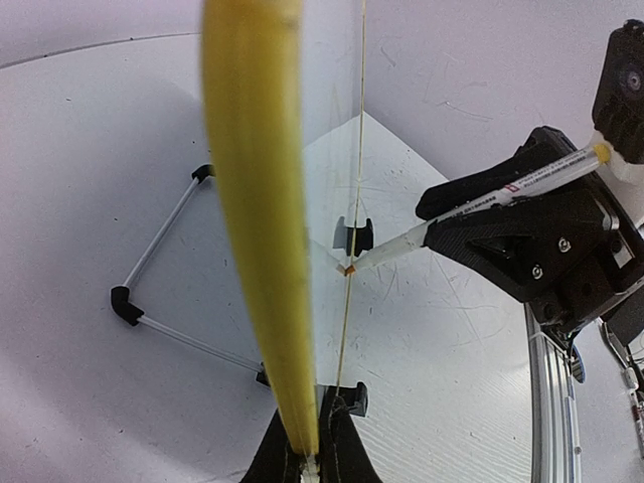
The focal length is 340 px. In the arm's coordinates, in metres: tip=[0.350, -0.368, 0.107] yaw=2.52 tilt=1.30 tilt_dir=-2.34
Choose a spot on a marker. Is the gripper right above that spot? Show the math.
Marker: pixel (483, 201)
Where the gripper would land: (218, 454)
Offset right in the picture ~ 0.051 m
Offset up in the picture ~ 0.072 m
Picture right, in the arm's axes = (cos(yaw), sin(yaw)) = (cos(2.52), sin(2.52)) = (-0.813, 0.582)
Picture up, in the arm's axes = (-sin(yaw), cos(yaw)) = (-0.582, -0.813)
Move = offset right * picture right + offset up * picture up = 0.051 * (-0.813, 0.582) + 0.072 * (-0.582, -0.813) = (-0.083, -0.029) m
Goal = tip + move = (0.350, -0.368) + (-0.083, -0.029) = (0.267, -0.397) m
Length of the move = sqrt((-0.083)**2 + (-0.029)**2) = 0.088 m
Lined up (within 0.02 m)? 0.088 >= 0.02, so no
